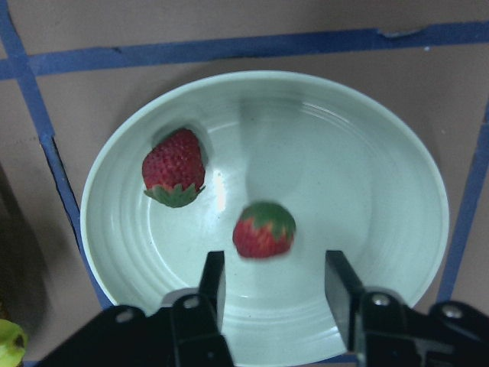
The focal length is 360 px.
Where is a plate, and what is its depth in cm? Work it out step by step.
Location: (298, 141)
Endpoints: (112, 135), (424, 291)
Apparent size = √((424 − 112)² + (291 − 135)²) = 349 px
True size ≈ 18.8 cm
Depth = focal length × true size ÷ apparent size = 360 × 18.8 ÷ 349 = 19.4 cm
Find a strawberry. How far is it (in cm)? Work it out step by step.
Location: (173, 172)
Endpoints: (168, 136), (177, 207)
Apparent size = √((177 − 168)² + (207 − 136)²) = 72 px
True size ≈ 3.5 cm
Depth = focal length × true size ÷ apparent size = 360 × 3.5 ÷ 72 = 17.5 cm
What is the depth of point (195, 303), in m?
0.109
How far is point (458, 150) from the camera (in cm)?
19.3
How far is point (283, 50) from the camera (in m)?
0.169
